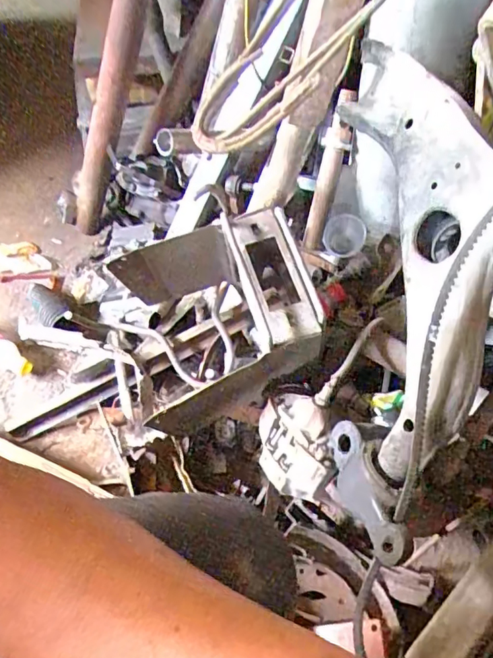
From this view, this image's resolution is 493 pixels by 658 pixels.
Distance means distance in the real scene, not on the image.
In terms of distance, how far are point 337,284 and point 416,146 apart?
0.372 metres

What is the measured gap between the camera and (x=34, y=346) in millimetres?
1026

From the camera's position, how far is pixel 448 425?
498mm

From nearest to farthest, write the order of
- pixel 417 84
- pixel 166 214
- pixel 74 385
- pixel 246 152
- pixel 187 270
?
pixel 417 84 < pixel 187 270 < pixel 74 385 < pixel 246 152 < pixel 166 214

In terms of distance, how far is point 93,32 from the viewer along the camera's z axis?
112.8 cm

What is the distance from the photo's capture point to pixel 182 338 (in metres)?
0.907

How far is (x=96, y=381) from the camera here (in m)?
0.893

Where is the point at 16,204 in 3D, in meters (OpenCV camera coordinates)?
(-0.588, -0.318, 1.307)

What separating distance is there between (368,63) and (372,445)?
0.477 m

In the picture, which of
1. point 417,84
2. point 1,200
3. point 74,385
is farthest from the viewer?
point 1,200

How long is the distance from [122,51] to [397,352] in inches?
27.33

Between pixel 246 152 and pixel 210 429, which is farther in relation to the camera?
pixel 246 152

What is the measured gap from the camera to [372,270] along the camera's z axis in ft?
2.970

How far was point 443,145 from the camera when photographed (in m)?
0.530

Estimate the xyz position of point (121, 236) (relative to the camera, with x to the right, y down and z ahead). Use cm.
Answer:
(-28.6, -21.2, 117.2)

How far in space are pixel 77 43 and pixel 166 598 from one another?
127.2 cm

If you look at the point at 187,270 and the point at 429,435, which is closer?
the point at 429,435

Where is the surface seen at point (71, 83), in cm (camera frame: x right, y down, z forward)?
(-42.6, -59.5, 124.3)

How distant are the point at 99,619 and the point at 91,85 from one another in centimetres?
123.0

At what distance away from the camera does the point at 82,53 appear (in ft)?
3.899

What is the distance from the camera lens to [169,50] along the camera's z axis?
3.538ft

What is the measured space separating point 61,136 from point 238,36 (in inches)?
26.07
